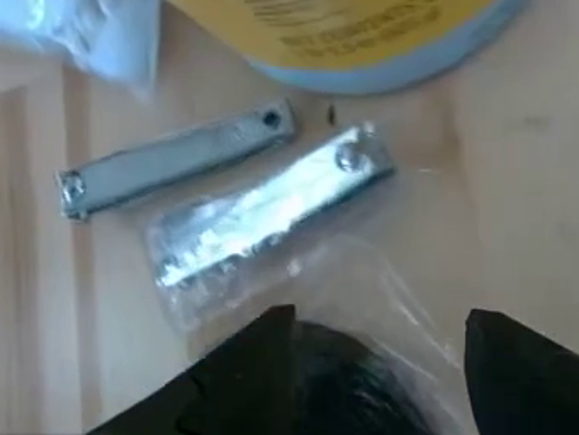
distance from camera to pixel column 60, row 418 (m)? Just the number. 0.185
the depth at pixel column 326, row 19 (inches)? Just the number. 4.4
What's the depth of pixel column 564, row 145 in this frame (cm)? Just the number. 12.9
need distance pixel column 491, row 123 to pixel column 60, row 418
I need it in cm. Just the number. 16.2
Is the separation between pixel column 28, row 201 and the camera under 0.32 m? Yes
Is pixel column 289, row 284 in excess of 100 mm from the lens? Yes
